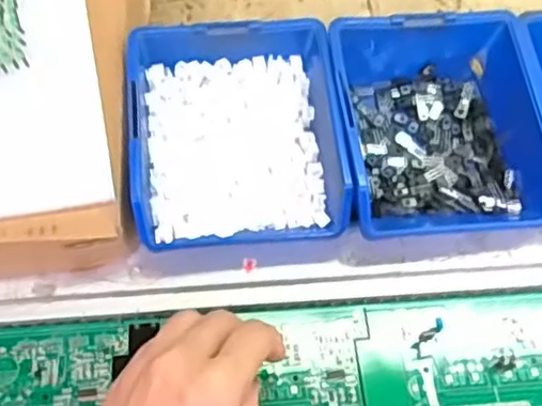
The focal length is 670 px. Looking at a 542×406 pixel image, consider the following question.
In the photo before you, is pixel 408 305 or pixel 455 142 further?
pixel 455 142

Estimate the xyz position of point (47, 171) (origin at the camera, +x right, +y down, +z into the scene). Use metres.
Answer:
(-0.122, -0.017, 0.361)

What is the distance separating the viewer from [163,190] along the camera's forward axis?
37.5cm

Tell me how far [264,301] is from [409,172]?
12.4 centimetres

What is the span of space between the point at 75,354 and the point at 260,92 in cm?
19.0

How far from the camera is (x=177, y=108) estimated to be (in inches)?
15.89

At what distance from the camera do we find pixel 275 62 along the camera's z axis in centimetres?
42.1

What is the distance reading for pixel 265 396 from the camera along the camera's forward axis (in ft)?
1.196

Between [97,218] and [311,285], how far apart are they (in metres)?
0.127

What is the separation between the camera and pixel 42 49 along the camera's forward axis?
38.1 cm

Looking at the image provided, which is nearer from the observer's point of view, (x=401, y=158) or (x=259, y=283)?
(x=259, y=283)

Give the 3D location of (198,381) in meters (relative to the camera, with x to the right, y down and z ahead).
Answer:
(-0.031, 0.075, 0.283)

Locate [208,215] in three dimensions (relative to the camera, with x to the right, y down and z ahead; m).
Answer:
(-0.035, 0.007, 0.378)

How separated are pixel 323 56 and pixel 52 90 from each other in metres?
0.157

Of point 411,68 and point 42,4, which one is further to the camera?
point 411,68

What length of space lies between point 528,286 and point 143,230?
0.226 m

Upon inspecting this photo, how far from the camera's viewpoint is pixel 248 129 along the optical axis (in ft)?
1.348

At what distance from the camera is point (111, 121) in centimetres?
37.6

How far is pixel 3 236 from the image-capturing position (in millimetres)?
350

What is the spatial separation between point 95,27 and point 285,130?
0.130m

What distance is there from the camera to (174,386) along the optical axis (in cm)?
28.5
